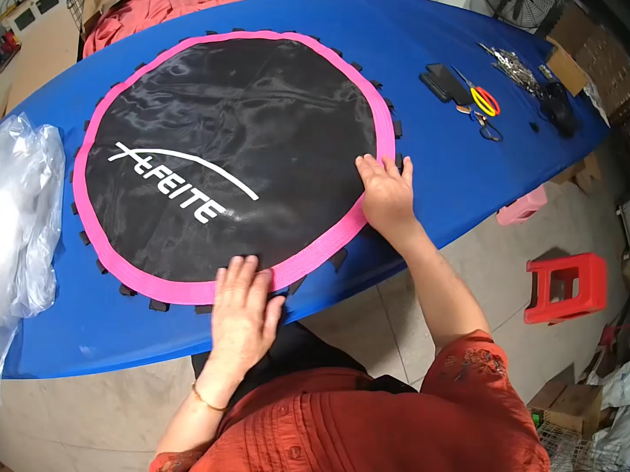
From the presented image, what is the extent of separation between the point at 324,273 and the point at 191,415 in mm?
311

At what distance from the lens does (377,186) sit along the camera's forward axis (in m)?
0.420

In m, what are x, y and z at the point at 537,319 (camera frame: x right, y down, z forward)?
(1.427, 0.531, 1.218)

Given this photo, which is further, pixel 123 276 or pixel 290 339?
pixel 290 339

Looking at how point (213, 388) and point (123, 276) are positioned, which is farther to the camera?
point (123, 276)

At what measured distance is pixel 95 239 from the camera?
1.282 feet

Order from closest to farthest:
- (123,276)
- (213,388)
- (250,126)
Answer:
(213,388)
(123,276)
(250,126)

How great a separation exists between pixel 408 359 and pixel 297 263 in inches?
39.78

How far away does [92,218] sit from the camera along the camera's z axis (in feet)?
1.311

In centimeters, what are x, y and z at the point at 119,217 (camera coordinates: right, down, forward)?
(-37.4, -3.5, 41.8)

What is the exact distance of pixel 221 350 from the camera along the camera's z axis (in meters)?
0.335

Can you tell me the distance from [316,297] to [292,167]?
0.235 m

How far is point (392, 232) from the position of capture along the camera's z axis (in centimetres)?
40.3

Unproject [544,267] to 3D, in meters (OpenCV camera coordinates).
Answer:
(1.526, 0.216, 1.284)

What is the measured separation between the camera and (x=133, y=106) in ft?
1.618

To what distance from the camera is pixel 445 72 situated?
65.4cm

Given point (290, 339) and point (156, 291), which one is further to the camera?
point (290, 339)

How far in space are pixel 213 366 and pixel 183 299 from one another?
0.420ft

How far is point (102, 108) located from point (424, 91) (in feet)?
2.777

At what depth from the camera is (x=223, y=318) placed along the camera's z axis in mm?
344

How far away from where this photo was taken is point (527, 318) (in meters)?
1.256

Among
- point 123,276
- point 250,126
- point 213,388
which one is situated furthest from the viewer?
point 250,126

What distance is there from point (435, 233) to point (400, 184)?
0.506 feet
